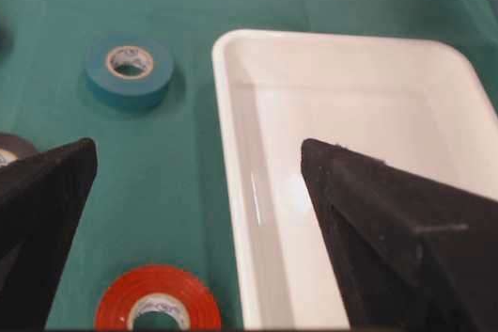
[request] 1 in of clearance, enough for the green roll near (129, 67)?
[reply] no
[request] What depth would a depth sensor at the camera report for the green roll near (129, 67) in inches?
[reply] about 19.4 in
